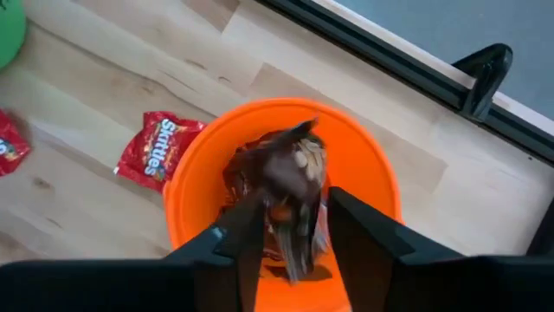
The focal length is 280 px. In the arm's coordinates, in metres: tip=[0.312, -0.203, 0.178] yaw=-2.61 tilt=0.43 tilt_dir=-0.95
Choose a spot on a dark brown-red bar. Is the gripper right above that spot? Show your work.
Dark brown-red bar: pixel (293, 177)
Going straight down, the gripper lands at: (302, 200)
Offset right in the image ≈ -0.003 m
Offset up in the image ≈ 0.009 m
Image right, in the arm's axes = (cos(yaw), sin(yaw)) = (cos(-2.61), sin(-2.61)) = (-0.862, -0.507)
Image up, in the arm's axes = (-sin(yaw), cos(yaw)) = (0.507, -0.862)
Move = offset right × image right + offset up × image up = -0.003 × (-0.862, -0.507) + 0.009 × (0.507, -0.862) = (0.007, -0.006) m
Target = tip + move = (0.312, -0.203) + (0.007, -0.006) = (0.319, -0.209) m
Distance to move = √(0.007² + (-0.006)²) = 0.009 m
Lined up (within 0.02 m)? 0.009 < 0.02, so yes
